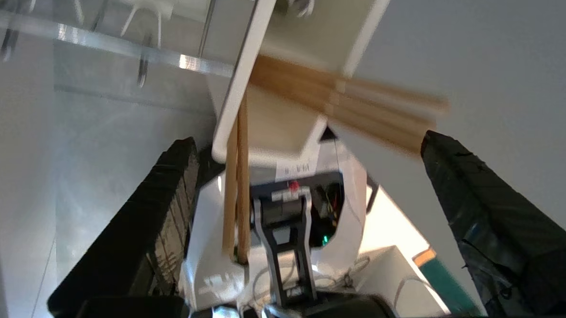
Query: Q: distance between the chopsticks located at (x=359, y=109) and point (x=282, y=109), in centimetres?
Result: About 7.6 cm.
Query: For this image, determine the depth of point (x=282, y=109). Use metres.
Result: About 0.261 m.
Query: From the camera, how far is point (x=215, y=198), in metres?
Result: About 0.711 m.
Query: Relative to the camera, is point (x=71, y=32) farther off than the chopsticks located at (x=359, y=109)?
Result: Yes.
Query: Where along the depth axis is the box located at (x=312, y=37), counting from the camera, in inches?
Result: About 9.1 in.
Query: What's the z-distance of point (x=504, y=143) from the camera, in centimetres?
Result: About 21.6 cm.
